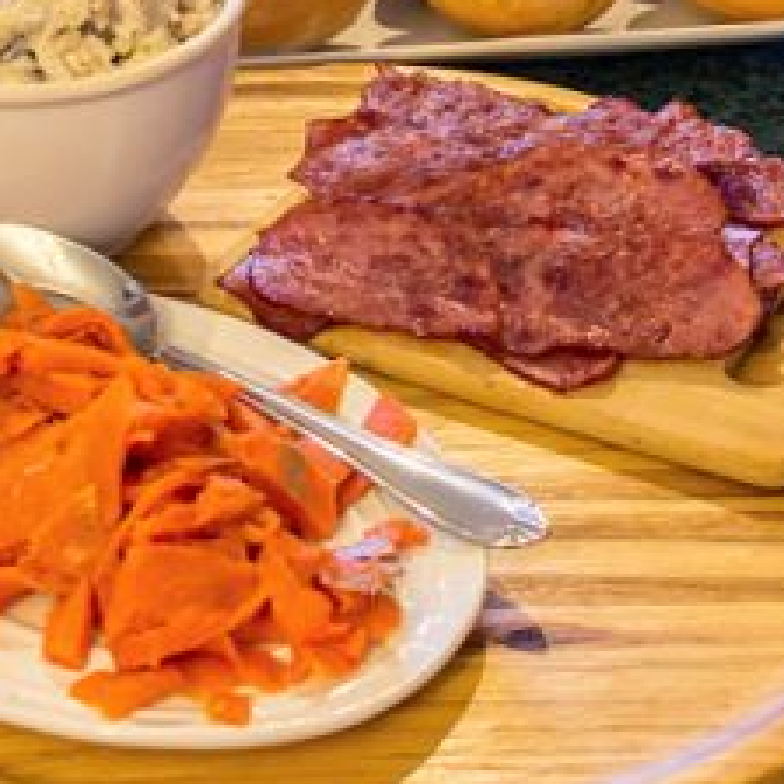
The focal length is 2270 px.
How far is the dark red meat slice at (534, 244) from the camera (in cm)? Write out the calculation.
Opposite edges: (243, 277), (748, 277)
True size ≈ 18.4 cm
Size in pixels = 748 - 243 = 505 px
Distance from the camera = focal length × true size / size in pixels = 2270 × 18.4 / 505 = 82.7 cm
